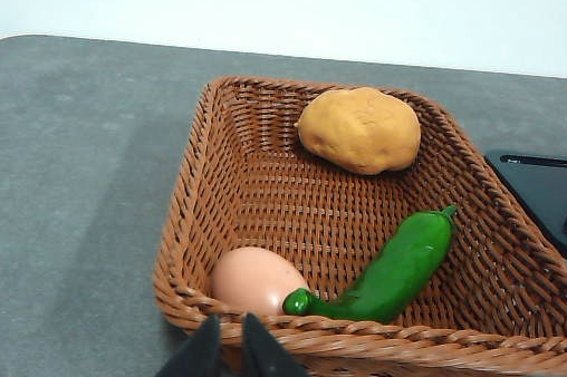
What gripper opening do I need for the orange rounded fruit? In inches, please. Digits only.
2.5
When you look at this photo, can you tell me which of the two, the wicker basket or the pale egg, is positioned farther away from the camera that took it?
wicker basket
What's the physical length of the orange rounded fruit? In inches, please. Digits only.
3.6
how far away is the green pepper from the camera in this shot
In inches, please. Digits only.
10.8
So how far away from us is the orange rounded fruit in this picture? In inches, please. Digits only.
14.7
